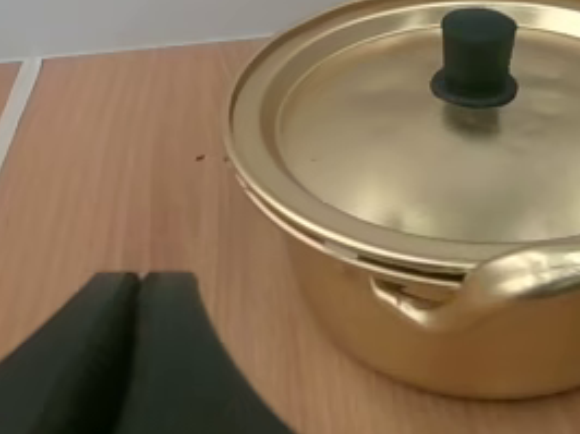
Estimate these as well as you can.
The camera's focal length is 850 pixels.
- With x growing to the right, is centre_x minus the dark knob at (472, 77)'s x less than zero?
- yes
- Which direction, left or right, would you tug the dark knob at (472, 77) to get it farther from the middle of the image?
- right
